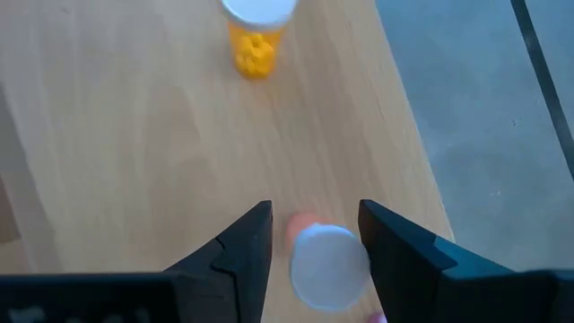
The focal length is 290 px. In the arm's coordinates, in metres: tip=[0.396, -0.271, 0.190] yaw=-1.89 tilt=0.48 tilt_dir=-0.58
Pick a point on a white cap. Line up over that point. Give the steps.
White cap: at (329, 257)
Going straight down, the gripper lands at: (300, 205)
Gap right in the image: about -0.001 m
Gap up in the image: about -0.014 m
Image right, in the arm's axes = (cos(yaw), sin(yaw)) = (cos(-1.89), sin(-1.89)) = (-0.314, -0.949)
Image up, in the arm's axes = (-sin(yaw), cos(yaw)) = (0.949, -0.314)
Move = gap right * image right + gap up * image up = -0.001 * (-0.314, -0.949) + (-0.014) * (0.949, -0.314) = (-0.013, 0.005) m
Goal = tip + move = (0.396, -0.271) + (-0.013, 0.005) = (0.383, -0.266) m
Distance to move = sqrt((-0.013)^2 + 0.005^2) = 0.014 m
Lined up to begin with (within 0.02 m)? 0.014 < 0.02, so yes
